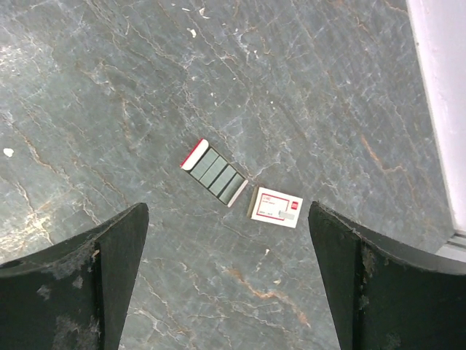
Q1. How far into the scene is the staples, counting from the camera?
A. 0.81 m
B. 1.31 m
C. 0.50 m
D. 0.31 m
A1. D

